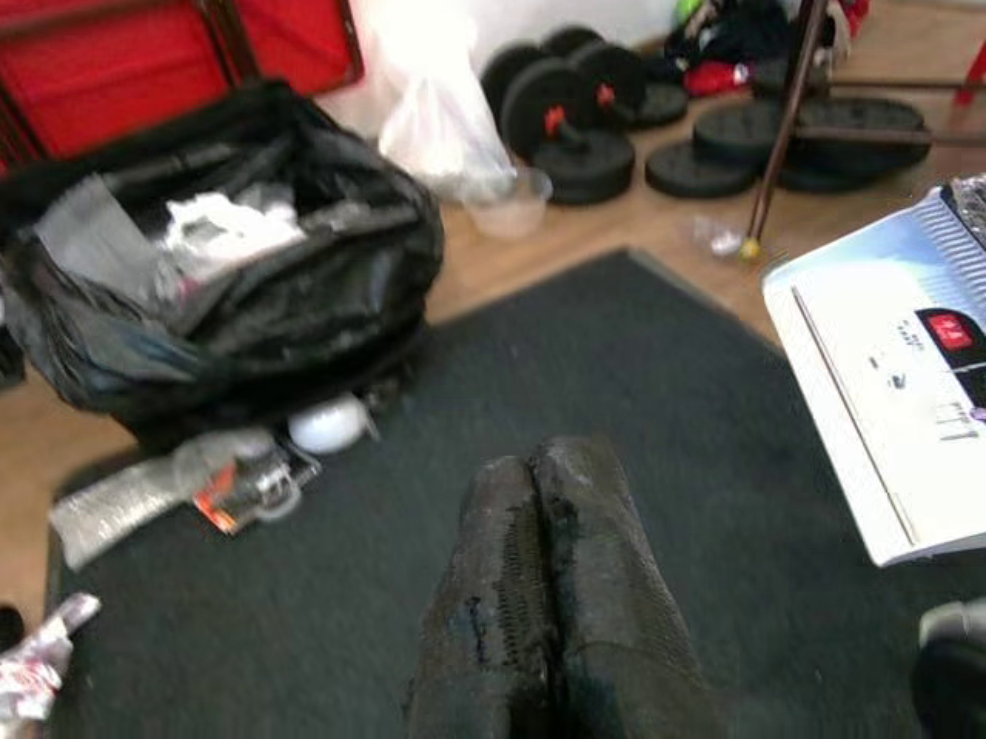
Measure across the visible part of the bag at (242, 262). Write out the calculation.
True span ≈ 49.9 cm
Edges: (16, 345), (431, 194)
Span in pixels = √((431 − 16)² + (345 − 194)²) = 442 px
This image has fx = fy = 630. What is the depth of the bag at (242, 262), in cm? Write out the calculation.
Depth = focal length × true span / span in pixels = 630 × 49.9 / 442 = 71.1 cm
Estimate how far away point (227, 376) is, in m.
0.672
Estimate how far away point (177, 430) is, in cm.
77.5
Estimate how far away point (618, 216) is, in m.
1.144
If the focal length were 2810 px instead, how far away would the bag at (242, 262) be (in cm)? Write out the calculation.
Depth = focal length × true span / span in pixels = 2810 × 49.9 / 442 = 317.2 cm
